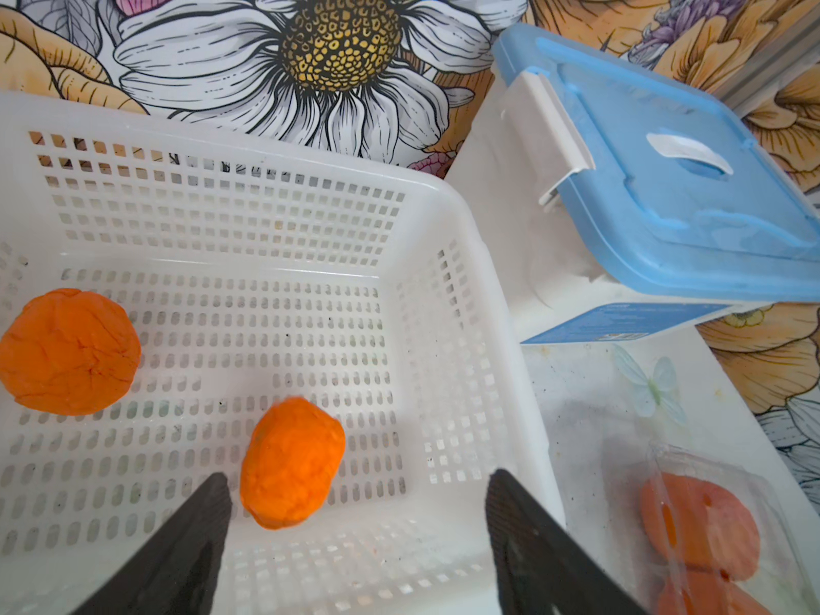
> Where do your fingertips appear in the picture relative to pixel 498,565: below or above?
Above
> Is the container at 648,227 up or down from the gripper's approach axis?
Up
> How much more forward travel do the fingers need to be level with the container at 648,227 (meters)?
~0.151 m
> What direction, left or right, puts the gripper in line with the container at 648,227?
Right
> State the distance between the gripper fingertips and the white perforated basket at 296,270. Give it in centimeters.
~25.0 cm
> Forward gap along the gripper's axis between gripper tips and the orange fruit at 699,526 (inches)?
~4.4 in
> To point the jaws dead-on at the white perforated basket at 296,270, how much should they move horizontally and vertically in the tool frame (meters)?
Left 0.062 m, then down 0.037 m
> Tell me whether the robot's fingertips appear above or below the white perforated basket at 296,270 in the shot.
Below
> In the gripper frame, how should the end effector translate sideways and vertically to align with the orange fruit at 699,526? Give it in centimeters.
Right 27.7 cm, then down 19.7 cm
